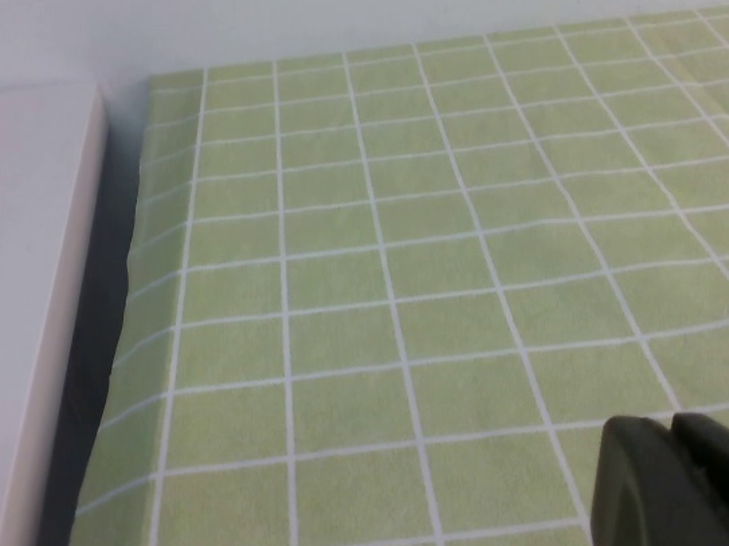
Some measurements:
In this image, the point at 341,352 is behind the point at 396,494 by roughly 6 cm.
The distance from the camera to the point at 677,369 is 34 cm.
The depth gap between the point at 412,474 and the farther point at 47,227 is 15 cm.
From where the picture was taken, the point at 654,329 is about 36 cm away.
The point at 412,474 and the point at 654,329 are 13 cm apart.
